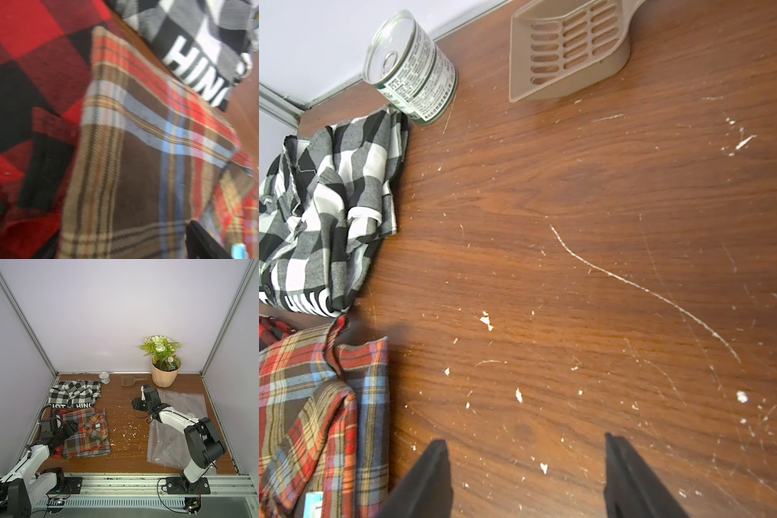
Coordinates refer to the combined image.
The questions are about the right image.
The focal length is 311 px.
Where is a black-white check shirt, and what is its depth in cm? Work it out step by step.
Pixel: (307, 217)
Edge pixels: (299, 312), (322, 128)
Apparent size = √((322 - 299)² + (312 - 128)²) = 185 px
True size ≈ 23.0 cm
Distance = focal length × true size / apparent size = 311 × 23.0 / 185 = 38.7 cm
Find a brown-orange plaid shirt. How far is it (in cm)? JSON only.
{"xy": [274, 409], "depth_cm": 32.0}
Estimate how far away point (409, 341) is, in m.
0.302
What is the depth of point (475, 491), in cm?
22.3
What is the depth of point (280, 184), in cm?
47.0
